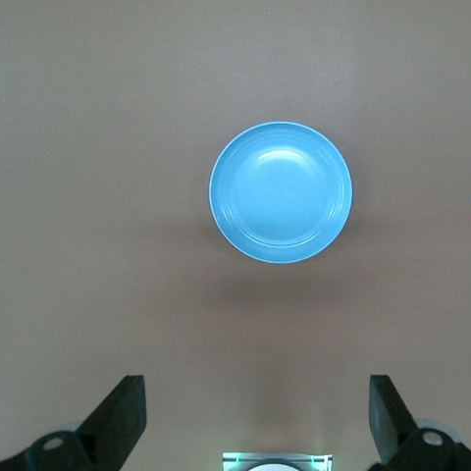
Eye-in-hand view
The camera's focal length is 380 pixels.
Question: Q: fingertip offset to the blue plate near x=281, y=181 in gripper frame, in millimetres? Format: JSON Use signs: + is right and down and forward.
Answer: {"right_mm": 7, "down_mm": -112, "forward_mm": 388}

